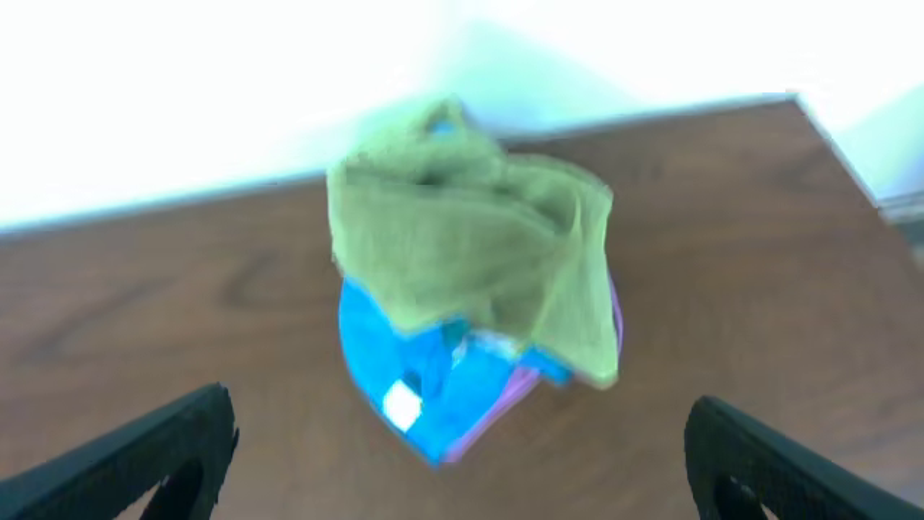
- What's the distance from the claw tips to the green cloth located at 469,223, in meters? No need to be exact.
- ~0.14 m.
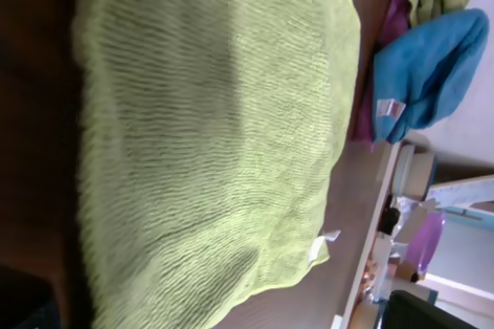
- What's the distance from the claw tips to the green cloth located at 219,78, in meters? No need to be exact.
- ~0.09 m.
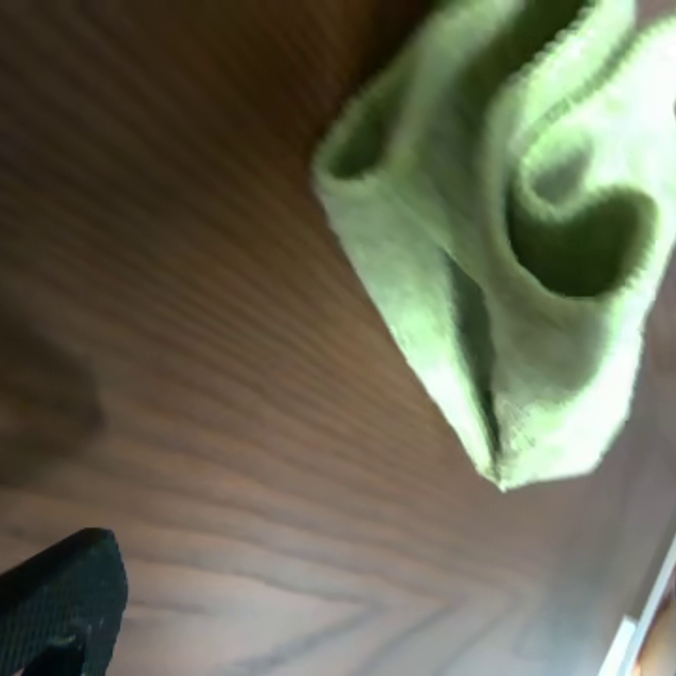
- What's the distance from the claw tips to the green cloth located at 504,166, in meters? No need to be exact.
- ~0.07 m.
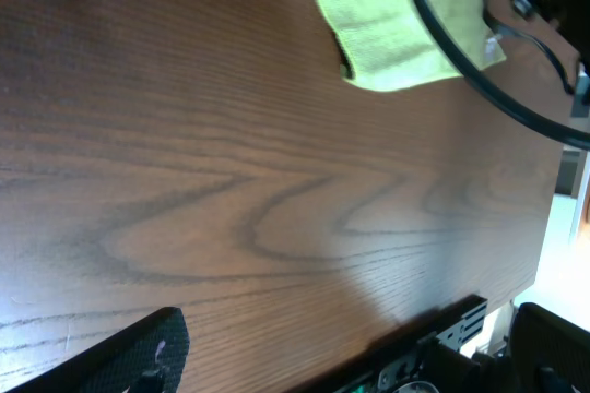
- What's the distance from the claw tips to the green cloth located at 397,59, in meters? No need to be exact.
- ~0.29 m.
